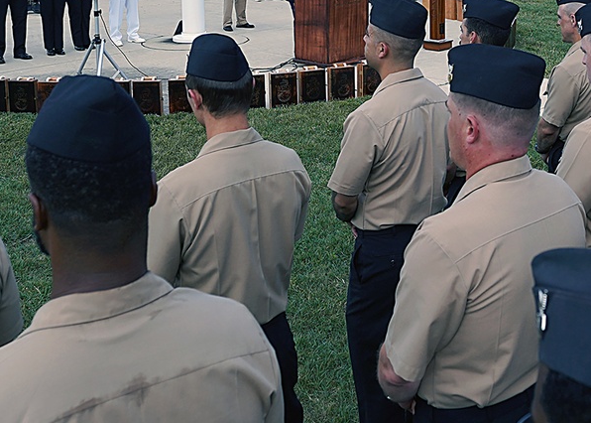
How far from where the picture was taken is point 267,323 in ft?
13.0

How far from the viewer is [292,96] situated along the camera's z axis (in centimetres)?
1178

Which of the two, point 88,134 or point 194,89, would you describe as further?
point 194,89

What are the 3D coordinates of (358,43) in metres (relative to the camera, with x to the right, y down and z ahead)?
(0.89, -2.36, 13.67)

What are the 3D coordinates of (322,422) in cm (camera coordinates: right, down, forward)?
(14, 112, 529)

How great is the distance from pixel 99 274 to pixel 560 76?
5049 millimetres

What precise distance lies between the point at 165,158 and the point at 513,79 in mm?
6649

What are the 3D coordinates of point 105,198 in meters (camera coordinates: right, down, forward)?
(-0.41, -0.03, 2.12)

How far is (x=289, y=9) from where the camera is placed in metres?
20.3

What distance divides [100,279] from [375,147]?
2789mm

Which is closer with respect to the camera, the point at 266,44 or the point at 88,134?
the point at 88,134

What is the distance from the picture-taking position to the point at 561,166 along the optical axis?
14.5 ft

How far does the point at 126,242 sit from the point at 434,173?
2972mm

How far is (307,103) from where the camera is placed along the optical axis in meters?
11.9

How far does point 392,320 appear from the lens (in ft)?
10.8

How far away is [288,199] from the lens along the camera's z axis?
3894 mm

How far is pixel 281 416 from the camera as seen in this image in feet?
7.90

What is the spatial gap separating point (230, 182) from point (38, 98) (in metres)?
8.00

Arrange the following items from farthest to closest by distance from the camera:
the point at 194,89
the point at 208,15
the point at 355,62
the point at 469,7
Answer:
the point at 208,15 > the point at 355,62 > the point at 469,7 > the point at 194,89

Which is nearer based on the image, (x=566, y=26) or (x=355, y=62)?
(x=566, y=26)

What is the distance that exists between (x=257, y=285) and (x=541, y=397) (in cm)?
230

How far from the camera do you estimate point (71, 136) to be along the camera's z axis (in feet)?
6.92

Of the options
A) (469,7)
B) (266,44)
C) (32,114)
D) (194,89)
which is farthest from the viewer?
(266,44)
